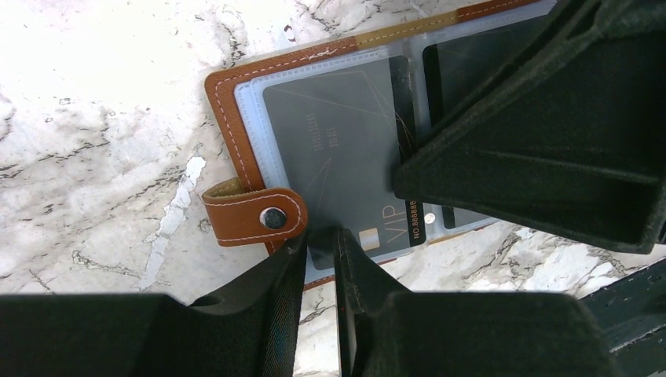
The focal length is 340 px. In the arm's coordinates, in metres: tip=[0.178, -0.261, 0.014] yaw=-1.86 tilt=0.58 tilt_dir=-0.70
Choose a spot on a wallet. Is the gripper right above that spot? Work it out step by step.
Wallet: at (329, 107)
Where the gripper would land: (319, 235)
Gap right in the image ~ 0.005 m
Gap up in the image ~ 0.055 m
Image right, in the arm's axes = (cos(yaw), sin(yaw)) = (cos(-1.86), sin(-1.86)) = (-0.285, -0.958)
Image up, in the arm's axes = (-sin(yaw), cos(yaw)) = (0.958, -0.285)
Move = gap right * image right + gap up * image up = 0.005 * (-0.285, -0.958) + 0.055 * (0.958, -0.285) = (0.051, -0.020) m
New position = tip + move = (0.178, -0.261) + (0.051, -0.020) = (0.229, -0.281) m
Length of the move = sqrt(0.051**2 + (-0.020)**2) = 0.055 m
Lined up (within 0.02 m)? 0.055 >= 0.02, so no
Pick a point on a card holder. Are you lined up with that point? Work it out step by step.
Card holder: at (239, 200)
Where the gripper would land: (319, 235)
Gap right in the image ~ -0.032 m
Gap up in the image ~ 0.024 m
Image right, in the arm's axes = (cos(yaw), sin(yaw)) = (cos(-1.86), sin(-1.86)) = (-0.285, -0.958)
Image up, in the arm's axes = (-sin(yaw), cos(yaw)) = (0.958, -0.285)
Move = gap right * image right + gap up * image up = -0.032 * (-0.285, -0.958) + 0.024 * (0.958, -0.285) = (0.032, 0.024) m
New position = tip + move = (0.178, -0.261) + (0.032, 0.024) = (0.210, -0.237) m
Length of the move = sqrt(0.032**2 + 0.024**2) = 0.040 m
Lined up (within 0.02 m)? 0.040 >= 0.02, so no
